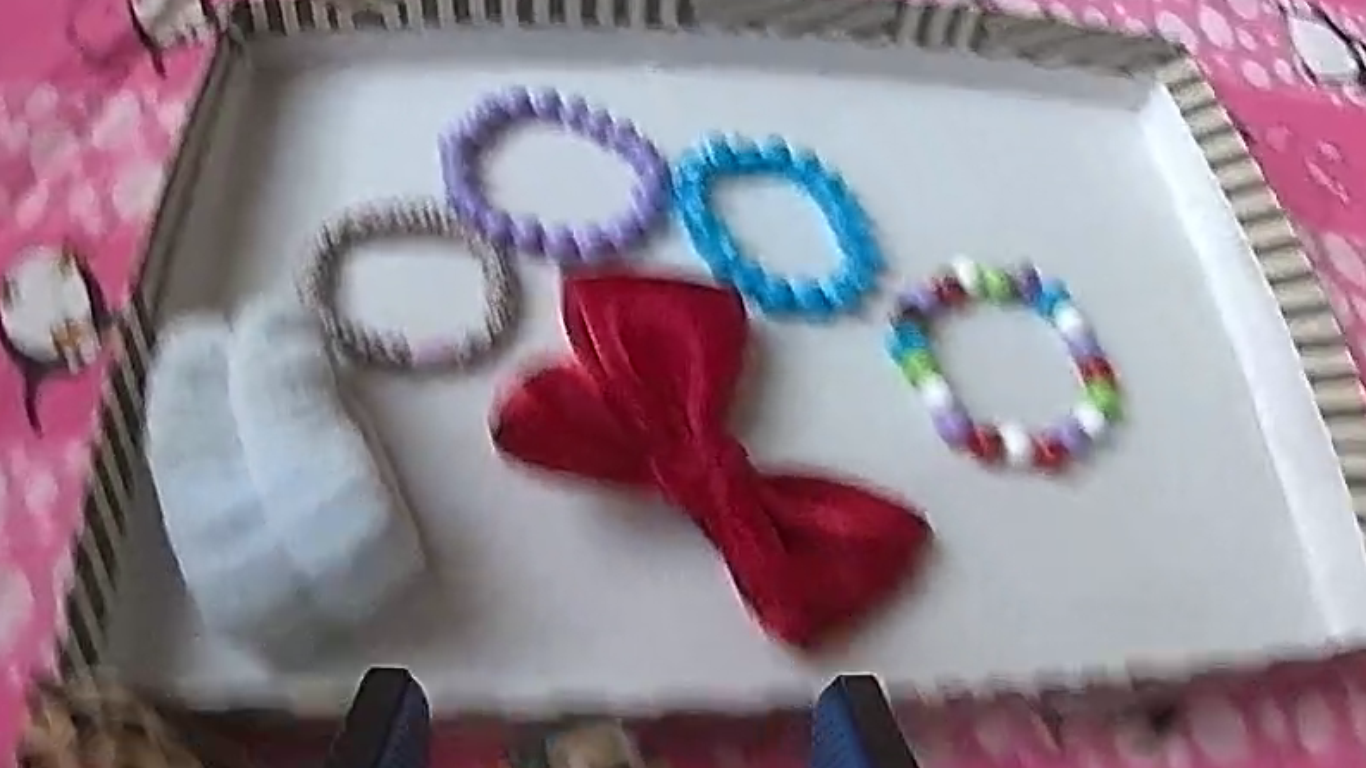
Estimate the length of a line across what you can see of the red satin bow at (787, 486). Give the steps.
Physical size: about 9.8 cm
Edges: (569, 339), (908, 568)
Apparent size = sqrt((908 - 569)^2 + (568 - 339)^2) = 409 px
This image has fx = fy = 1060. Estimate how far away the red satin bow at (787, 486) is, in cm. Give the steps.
Depth = focal length * physical size / apparent size = 1060 * 9.8 / 409 = 25.4 cm
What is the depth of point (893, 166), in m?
0.324
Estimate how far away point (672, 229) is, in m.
0.304
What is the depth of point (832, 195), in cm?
30.8
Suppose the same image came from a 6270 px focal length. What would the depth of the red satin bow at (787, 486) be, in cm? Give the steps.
Depth = focal length * physical size / apparent size = 6270 * 9.8 / 409 = 150.2 cm
